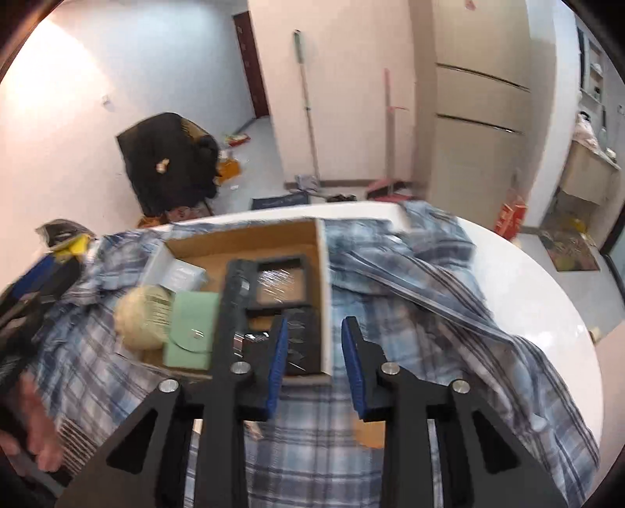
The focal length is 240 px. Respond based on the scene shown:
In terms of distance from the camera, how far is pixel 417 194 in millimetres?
1370

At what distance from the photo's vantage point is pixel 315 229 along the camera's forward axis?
0.29 m

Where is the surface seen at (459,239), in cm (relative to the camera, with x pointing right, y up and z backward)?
(17.5, 2.6, -24.6)

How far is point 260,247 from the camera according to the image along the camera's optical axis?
31.8cm

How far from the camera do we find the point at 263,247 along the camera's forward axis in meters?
0.32

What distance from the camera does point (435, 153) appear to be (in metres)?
0.97

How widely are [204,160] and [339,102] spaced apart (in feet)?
2.96

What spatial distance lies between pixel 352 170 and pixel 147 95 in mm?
2051

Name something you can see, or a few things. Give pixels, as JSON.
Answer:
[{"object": "round white table", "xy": [527, 297]}]

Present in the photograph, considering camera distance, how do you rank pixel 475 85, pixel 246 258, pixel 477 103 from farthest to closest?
pixel 477 103 → pixel 475 85 → pixel 246 258

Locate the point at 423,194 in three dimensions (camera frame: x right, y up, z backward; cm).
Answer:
(63.8, 37.8, -122.7)

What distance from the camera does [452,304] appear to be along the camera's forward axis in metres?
0.19

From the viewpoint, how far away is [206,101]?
2360 millimetres

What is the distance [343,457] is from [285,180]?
1.82 metres

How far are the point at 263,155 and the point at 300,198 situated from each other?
111.9cm

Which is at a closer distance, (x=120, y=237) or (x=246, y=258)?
(x=246, y=258)

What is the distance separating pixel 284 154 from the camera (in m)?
1.60

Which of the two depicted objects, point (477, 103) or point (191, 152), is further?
point (191, 152)
